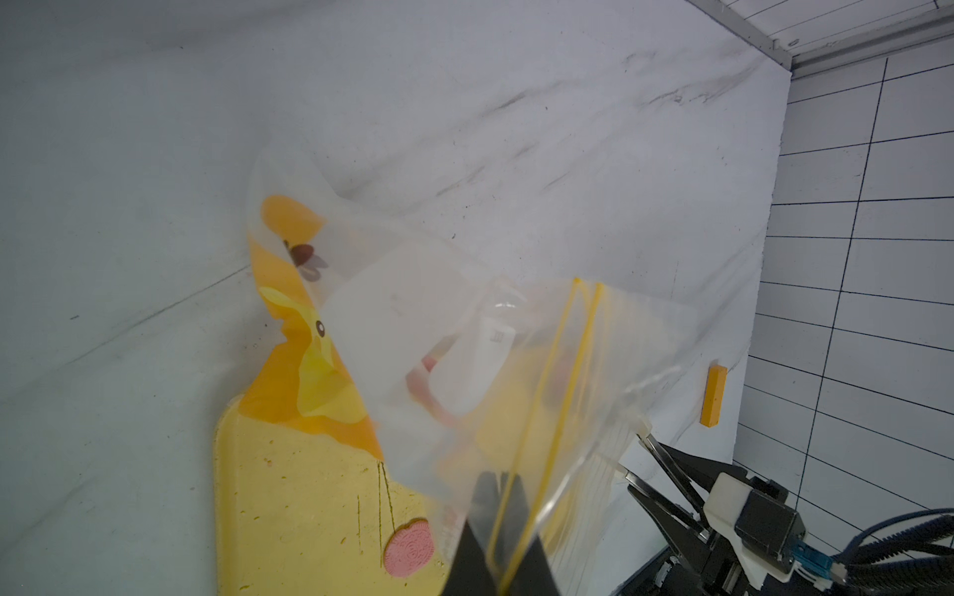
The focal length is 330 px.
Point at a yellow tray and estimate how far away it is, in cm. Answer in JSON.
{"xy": [313, 505], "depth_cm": 22.8}
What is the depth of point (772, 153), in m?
0.54
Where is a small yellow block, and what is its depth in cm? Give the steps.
Position in the image: (717, 371)
Opposite edges: (708, 426), (719, 365)
Size in the image = √((719 - 708)² + (426 - 365)²) = 62 px
Real size ≈ 9.5 cm
Depth = focal length · real size / size in the image = 330 · 9.5 / 62 = 50.6 cm
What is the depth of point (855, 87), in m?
0.51
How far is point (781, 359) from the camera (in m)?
0.62
